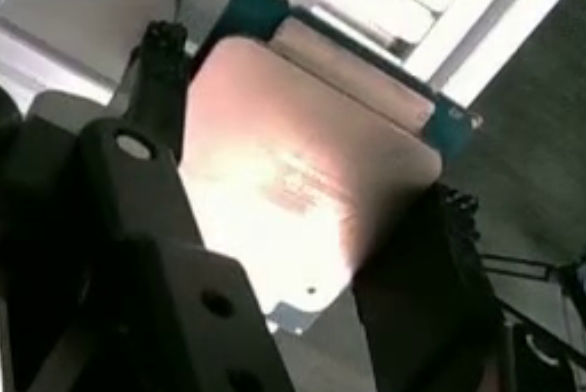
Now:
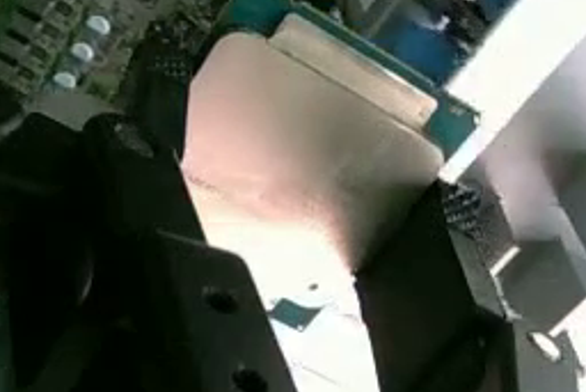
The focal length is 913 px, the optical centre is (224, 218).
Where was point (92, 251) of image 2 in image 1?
on the gripper
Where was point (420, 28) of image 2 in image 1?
out of view
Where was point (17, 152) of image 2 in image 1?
on the gripper
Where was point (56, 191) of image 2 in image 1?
on the gripper
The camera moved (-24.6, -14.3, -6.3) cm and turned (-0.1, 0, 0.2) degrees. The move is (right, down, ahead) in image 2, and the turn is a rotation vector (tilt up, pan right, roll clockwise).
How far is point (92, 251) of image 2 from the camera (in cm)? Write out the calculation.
Match in image 1: it moves with the camera, so can't triangulate
Depth by eye ≈ 9.7 cm
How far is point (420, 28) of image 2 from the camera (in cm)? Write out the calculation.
Match in image 1: out of view, so can't triangulate
Depth by eye ≈ 22.0 cm
